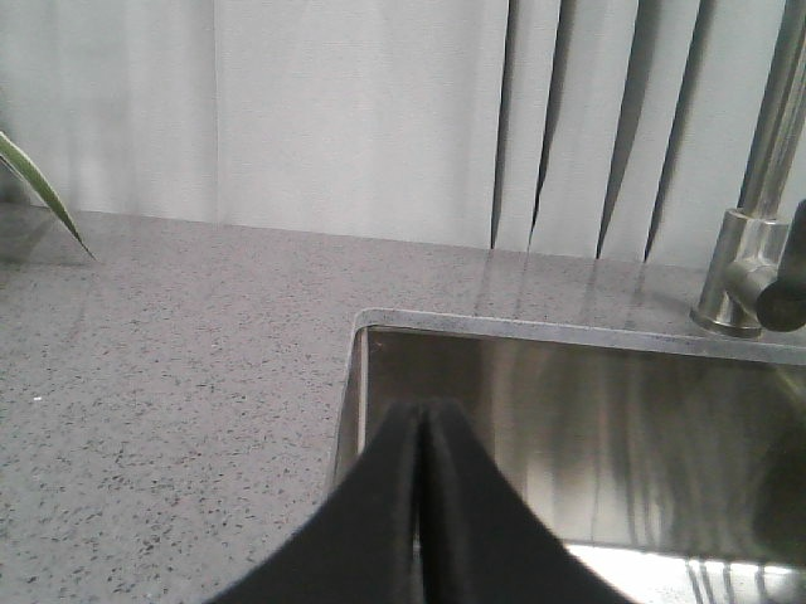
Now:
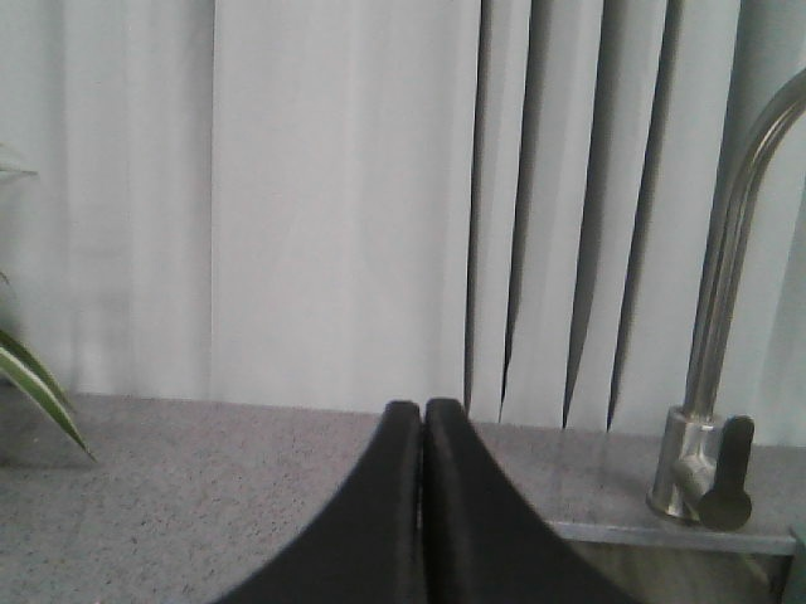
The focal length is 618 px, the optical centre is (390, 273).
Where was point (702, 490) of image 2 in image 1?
[760, 287]
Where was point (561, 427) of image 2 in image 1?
[594, 256]
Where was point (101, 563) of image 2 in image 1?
[99, 337]
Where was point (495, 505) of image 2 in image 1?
on the gripper
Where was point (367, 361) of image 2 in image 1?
[386, 181]
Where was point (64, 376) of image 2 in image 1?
[63, 192]
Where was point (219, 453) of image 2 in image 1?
[228, 261]
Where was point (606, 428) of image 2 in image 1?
[643, 259]
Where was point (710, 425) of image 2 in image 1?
[774, 222]
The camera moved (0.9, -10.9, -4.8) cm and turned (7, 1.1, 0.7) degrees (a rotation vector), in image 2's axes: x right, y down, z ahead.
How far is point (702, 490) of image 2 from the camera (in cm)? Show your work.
Match in image 1: (760, 287)
Lens distortion: small
With the camera's turn undone = (760, 287) rotated by (-7, -1.1, -0.7) degrees = (748, 358)
Shift in y = 358 − 490 = -132 px
Pixels from centre = 358 − 273 = 85 px
Depth = (focal length × move down − pixels from centre × move ahead) ÷ shift = (618 × (-10.9) − 85 × (-4.8)) ÷ (-132) = (-6736.2 − (-408)) ÷ (-132) = -6328.2 ÷ (-132) = 47.9 cm
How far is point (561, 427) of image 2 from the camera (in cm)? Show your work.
Match in image 1: (594, 256)
Lens distortion: small
With the camera's turn undone = (594, 256) rotated by (-7, -1.1, -0.7) degrees = (582, 329)
Shift in y = 329 − 427 = -98 px
Pixels from centre = 329 − 273 = 56 px
Depth = (focal length × move down − pixels from centre × move ahead) ÷ shift = (618 × (-10.9) − 56 × (-4.8)) ÷ (-98) = (-6736.2 − (-268.8)) ÷ (-98) = -6467.4 ÷ (-98) = 66.0 cm
